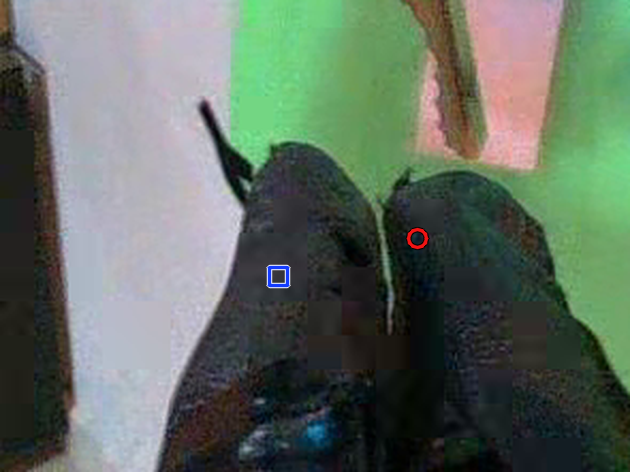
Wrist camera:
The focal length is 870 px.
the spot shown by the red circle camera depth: 0.080 m.
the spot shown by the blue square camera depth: 0.071 m.
